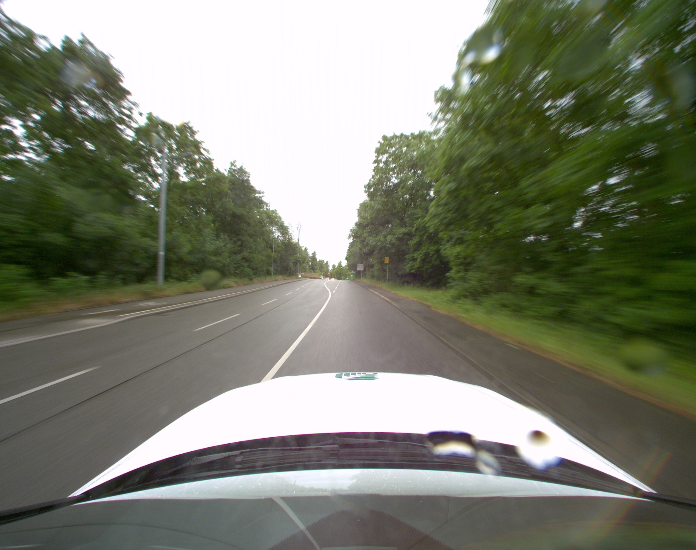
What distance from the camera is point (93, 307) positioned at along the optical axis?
1072 centimetres

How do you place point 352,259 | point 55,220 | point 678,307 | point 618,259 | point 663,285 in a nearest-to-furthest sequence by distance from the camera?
point 678,307 < point 663,285 < point 618,259 < point 55,220 < point 352,259

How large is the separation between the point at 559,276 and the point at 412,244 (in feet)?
50.8

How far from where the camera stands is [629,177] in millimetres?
5119

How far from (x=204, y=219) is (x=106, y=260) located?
1048cm

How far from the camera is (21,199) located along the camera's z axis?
10811 millimetres

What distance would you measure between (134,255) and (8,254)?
6.64m

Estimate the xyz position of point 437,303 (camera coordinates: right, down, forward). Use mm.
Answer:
(3580, 1249, 11020)

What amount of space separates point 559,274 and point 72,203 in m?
18.8

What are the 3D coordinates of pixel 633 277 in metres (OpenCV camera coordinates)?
(5.65, 0.07, 5.25)

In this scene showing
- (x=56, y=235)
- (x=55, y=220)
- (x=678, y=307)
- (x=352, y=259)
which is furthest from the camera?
(x=352, y=259)

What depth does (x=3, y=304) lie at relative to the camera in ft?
26.8

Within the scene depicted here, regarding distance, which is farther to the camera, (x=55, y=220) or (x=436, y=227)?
(x=55, y=220)

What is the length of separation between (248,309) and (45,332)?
19.0ft

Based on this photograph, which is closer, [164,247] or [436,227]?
[436,227]

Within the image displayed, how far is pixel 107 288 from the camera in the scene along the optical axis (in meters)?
12.8

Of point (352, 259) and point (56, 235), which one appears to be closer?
point (56, 235)

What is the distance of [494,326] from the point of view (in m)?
6.29

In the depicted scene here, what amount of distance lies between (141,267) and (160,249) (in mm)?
5935

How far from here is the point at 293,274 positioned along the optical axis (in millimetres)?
78554

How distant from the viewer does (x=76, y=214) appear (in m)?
11.0

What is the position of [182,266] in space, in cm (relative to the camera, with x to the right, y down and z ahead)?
(-1385, -53, 2124)

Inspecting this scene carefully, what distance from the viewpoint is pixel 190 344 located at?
5777 mm
